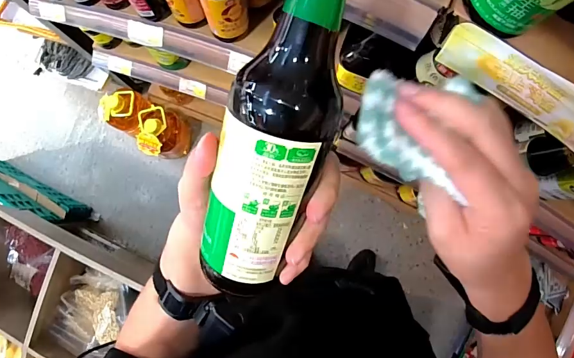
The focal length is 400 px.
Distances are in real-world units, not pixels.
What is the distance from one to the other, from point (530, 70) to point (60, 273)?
1.019m

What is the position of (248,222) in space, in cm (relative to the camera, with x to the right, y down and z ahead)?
(-2.3, 2.6, 23.4)

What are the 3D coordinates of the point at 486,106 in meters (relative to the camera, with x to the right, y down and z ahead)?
(0.120, -0.047, 0.215)

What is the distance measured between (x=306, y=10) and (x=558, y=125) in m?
0.281

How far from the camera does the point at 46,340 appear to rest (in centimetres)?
84.7

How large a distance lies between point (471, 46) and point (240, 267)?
26.2cm

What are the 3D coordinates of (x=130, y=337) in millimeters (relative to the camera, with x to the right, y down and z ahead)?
(-169, 166, 376)

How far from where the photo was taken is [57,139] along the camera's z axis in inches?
62.07

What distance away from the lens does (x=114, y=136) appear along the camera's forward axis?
5.211 ft

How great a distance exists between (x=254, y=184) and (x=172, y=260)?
176 millimetres

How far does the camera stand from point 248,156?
215 millimetres

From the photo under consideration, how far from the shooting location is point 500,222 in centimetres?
20.2

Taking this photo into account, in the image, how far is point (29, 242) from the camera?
93.3 centimetres

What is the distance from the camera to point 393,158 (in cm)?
22.4

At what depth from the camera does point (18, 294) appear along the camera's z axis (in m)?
1.007

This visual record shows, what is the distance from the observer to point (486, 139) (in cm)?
20.6
